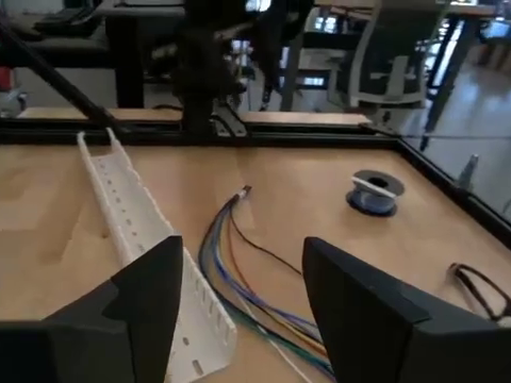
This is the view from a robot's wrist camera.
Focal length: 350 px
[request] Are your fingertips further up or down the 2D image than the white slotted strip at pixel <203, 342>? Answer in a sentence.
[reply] The fingertips are further up in the 2D image.
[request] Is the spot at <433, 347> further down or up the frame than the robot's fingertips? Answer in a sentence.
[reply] The spot at <433, 347> is further down in the frame.
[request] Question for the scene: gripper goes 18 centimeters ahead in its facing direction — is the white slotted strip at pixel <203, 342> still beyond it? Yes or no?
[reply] no
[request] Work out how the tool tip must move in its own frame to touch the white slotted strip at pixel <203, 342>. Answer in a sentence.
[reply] The gripper should go 1.7 centimeters to the left, 16.2 centimeters down and 12.9 centimeters forward.
